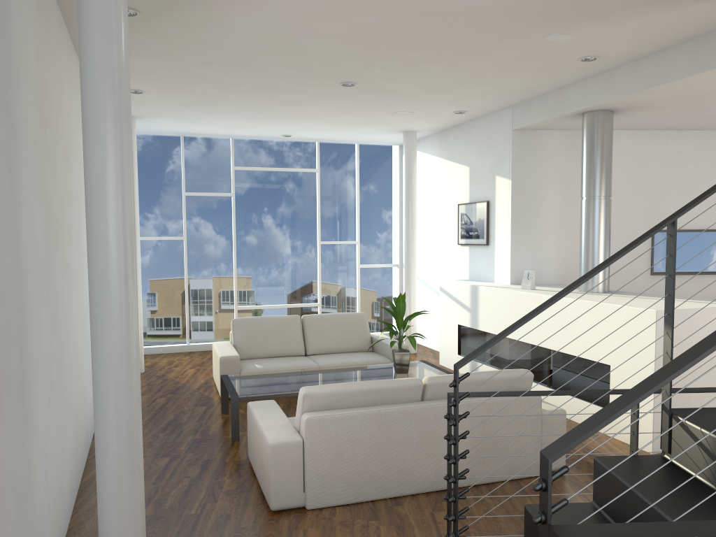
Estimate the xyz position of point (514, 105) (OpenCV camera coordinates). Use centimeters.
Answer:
(135, -155, 536)

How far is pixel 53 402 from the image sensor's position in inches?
96.7

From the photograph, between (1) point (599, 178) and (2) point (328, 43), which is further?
(1) point (599, 178)

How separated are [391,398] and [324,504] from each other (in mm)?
591

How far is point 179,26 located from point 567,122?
3.20 metres

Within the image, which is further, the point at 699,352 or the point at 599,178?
the point at 599,178

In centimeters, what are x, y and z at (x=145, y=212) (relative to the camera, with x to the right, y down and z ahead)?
(-234, -79, 680)

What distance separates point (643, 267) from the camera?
5565 mm

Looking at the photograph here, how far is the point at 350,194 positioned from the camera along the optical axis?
7557 millimetres

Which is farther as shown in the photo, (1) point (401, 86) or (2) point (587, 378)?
(1) point (401, 86)

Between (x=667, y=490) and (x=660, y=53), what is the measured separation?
2.98m

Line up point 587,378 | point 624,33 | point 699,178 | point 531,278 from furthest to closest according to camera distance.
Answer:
point 699,178 → point 531,278 → point 587,378 → point 624,33

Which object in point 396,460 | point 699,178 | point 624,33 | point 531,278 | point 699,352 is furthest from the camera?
point 699,178

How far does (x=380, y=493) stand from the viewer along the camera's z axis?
9.85 ft

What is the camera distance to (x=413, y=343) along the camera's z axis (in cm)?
435

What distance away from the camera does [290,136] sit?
22.6 feet

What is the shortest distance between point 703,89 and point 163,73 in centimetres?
356

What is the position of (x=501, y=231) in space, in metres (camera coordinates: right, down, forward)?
(1.30, -0.48, 5.62)

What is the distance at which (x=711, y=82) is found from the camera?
3787 millimetres

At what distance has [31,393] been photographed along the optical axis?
6.63 ft

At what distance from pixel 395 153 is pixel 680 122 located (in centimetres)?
342

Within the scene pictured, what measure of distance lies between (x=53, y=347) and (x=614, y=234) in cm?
469

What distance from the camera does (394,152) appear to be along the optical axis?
7.71 metres
